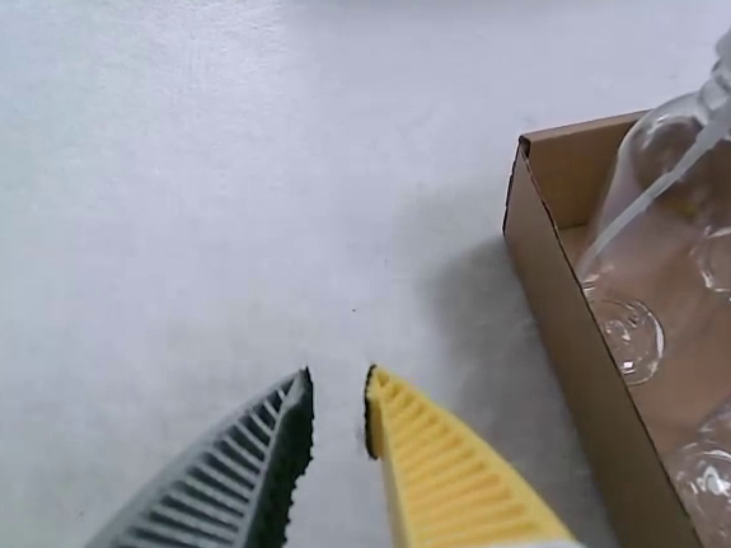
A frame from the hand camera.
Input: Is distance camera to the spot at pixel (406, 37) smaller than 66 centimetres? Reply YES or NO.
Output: YES
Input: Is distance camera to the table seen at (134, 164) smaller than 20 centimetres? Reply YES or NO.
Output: NO
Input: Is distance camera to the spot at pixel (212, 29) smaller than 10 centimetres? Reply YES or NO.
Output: NO
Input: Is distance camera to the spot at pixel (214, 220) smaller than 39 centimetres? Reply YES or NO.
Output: YES
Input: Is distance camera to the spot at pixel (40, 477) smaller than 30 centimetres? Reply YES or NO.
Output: YES
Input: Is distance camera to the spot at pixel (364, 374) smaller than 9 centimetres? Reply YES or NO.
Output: NO
